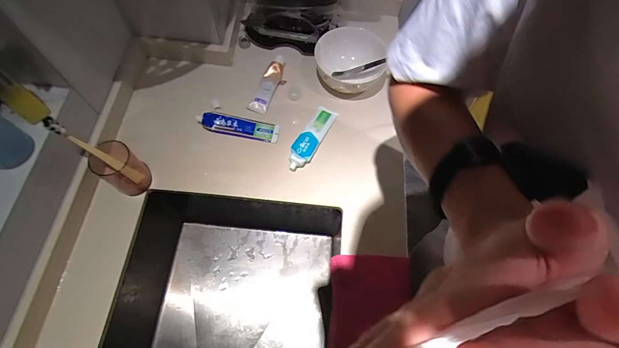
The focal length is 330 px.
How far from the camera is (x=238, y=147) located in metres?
0.67

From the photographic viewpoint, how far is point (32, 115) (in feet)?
1.76

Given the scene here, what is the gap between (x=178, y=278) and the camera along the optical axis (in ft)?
2.55

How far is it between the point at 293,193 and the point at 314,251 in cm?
24.7

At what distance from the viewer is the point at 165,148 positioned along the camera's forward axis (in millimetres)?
673

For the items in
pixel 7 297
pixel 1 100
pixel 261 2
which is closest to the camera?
pixel 1 100

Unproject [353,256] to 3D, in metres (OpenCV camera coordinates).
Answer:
(0.078, 0.147, 0.580)

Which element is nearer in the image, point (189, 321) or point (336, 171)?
point (336, 171)

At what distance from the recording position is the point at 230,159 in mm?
663

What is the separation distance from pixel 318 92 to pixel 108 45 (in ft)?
1.57

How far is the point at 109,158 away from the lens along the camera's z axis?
565mm

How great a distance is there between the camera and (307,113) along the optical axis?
716 mm

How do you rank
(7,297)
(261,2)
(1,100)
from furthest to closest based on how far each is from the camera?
(261,2) → (7,297) → (1,100)

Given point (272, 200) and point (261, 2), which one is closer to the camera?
point (272, 200)

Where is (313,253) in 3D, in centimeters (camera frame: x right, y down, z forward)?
(0.9, 19.9, 81.5)

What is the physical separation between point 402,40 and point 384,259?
1.258 feet

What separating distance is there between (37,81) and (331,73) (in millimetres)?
549

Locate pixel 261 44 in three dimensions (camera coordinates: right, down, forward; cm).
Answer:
(-11.7, -31.3, 79.1)

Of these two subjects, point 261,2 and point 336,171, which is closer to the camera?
point 336,171

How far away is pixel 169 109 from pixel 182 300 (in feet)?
1.43

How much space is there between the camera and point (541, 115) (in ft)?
0.84

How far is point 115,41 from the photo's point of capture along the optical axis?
725mm

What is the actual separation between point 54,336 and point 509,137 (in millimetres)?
701
